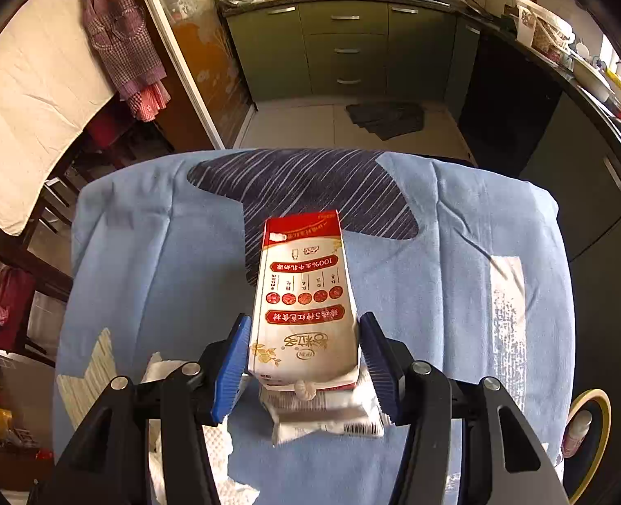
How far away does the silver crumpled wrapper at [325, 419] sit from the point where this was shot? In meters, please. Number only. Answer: 0.124
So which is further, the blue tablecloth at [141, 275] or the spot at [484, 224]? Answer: blue tablecloth at [141, 275]
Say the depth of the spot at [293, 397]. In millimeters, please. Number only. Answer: 131
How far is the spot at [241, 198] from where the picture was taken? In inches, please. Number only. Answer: 9.0
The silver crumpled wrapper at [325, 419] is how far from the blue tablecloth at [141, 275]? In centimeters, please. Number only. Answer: 21.8
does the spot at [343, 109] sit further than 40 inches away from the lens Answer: Yes.
